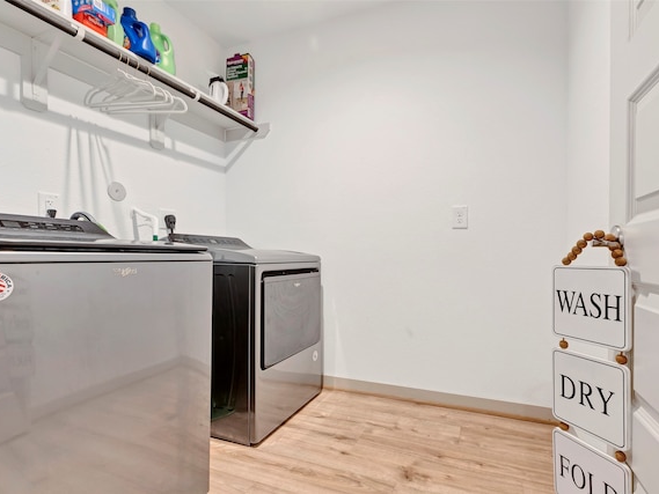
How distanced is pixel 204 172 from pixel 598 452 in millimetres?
2238

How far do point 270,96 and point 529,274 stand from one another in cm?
185

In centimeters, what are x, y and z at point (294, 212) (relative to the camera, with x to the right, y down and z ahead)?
(-22, -22, 221)

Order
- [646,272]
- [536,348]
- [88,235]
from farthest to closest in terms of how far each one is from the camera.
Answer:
[536,348], [88,235], [646,272]

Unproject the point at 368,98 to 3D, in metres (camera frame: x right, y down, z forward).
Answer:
(0.23, -0.86, 2.03)

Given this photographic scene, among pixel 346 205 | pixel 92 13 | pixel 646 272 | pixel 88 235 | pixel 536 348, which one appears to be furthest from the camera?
pixel 346 205

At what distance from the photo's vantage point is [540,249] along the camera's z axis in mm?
1691

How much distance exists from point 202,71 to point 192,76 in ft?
0.35

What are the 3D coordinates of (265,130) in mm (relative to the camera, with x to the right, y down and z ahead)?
(-410, -756, 2285)

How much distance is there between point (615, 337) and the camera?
65 cm

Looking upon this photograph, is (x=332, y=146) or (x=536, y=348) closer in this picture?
(x=536, y=348)

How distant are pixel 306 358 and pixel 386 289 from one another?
0.58 meters

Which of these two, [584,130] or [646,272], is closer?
[646,272]

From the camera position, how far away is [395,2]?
197 cm

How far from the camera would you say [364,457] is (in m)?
1.39

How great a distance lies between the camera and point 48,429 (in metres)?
0.75

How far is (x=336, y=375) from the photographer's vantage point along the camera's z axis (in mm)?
2093

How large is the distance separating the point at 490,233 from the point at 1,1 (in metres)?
2.11

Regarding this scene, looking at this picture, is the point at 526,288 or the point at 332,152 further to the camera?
the point at 332,152

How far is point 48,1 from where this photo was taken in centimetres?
128

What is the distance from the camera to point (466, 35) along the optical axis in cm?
183

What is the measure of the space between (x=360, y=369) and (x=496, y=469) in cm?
86

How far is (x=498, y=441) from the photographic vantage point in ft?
4.93
